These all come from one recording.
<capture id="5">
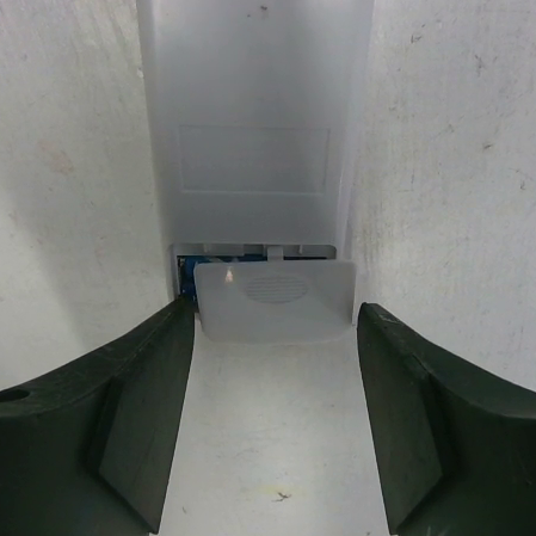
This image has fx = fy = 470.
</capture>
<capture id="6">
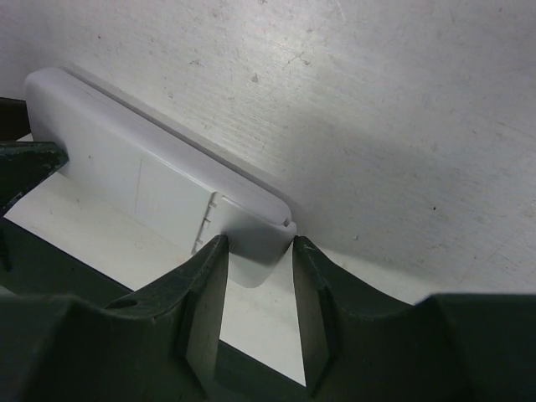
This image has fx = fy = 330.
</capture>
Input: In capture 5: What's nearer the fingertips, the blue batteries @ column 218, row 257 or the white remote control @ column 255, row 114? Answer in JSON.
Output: {"answer": "blue batteries"}
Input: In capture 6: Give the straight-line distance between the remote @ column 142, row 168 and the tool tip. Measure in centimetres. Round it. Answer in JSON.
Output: {"answer_cm": 6}
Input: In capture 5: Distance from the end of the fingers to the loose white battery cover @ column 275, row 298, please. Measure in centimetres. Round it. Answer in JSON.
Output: {"answer_cm": 1}
